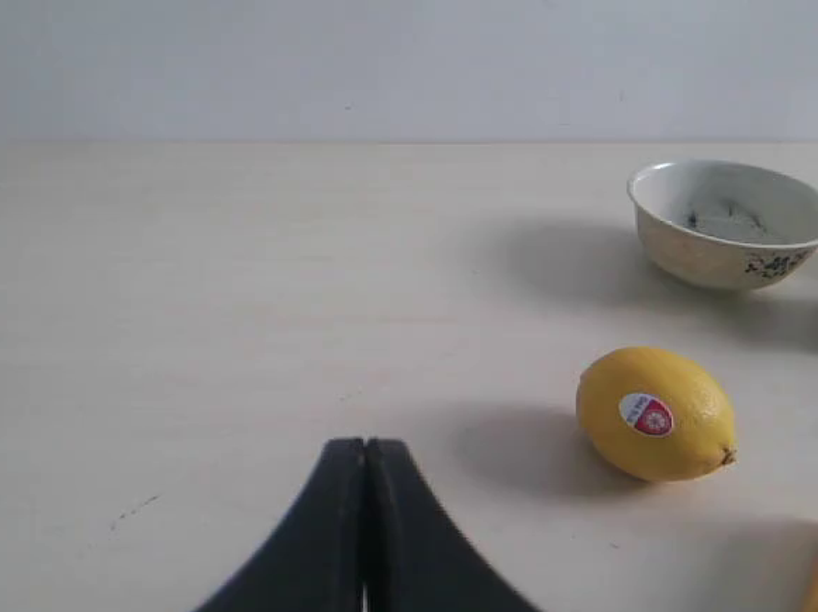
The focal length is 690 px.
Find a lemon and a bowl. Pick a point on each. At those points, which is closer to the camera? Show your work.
Lemon: pixel (656, 415), depth ≈ 29.8 cm
Bowl: pixel (728, 225), depth ≈ 50.3 cm
Depths: 29.8 < 50.3
Answer: lemon
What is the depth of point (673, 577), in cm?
29.1
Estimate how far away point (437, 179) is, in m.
0.601
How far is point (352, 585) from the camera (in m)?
0.076
